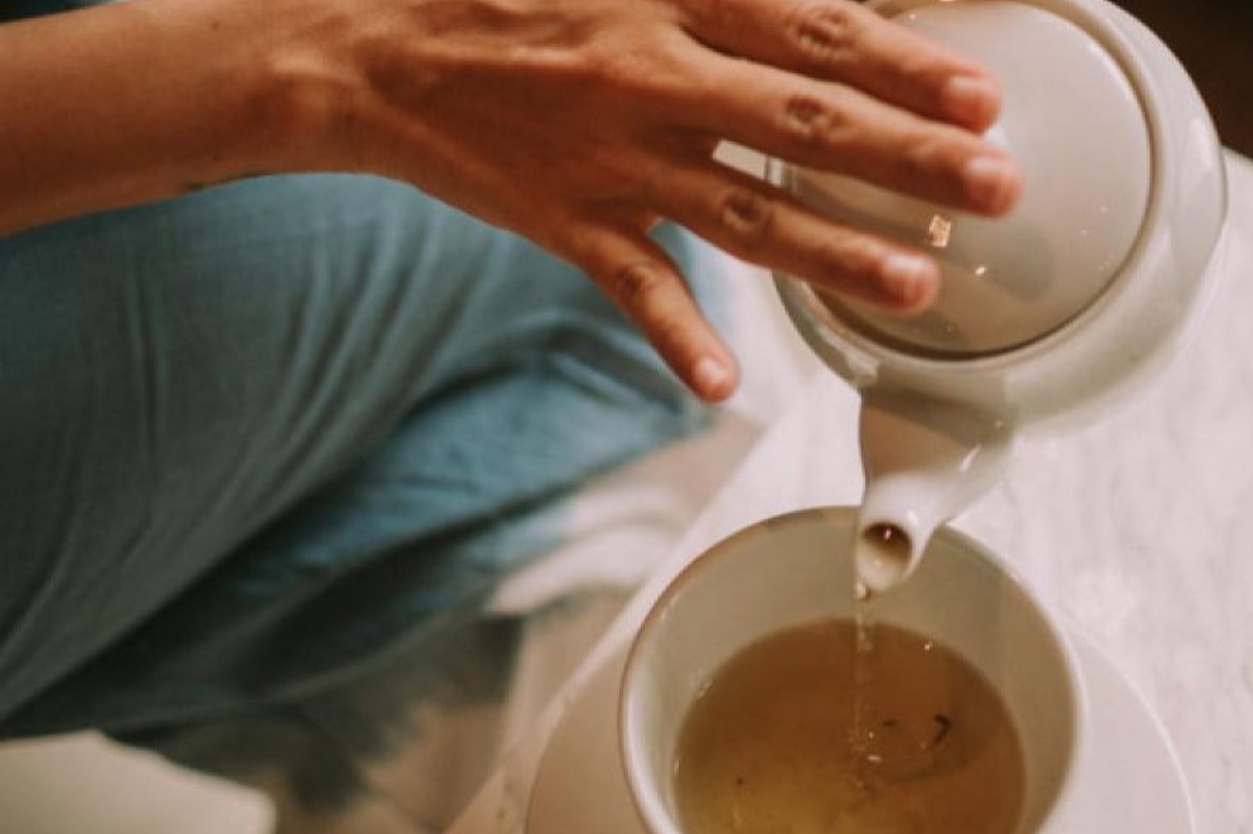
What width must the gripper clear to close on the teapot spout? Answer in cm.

2.5 centimeters

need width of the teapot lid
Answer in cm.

6.9 centimeters

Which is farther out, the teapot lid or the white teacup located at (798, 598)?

the white teacup

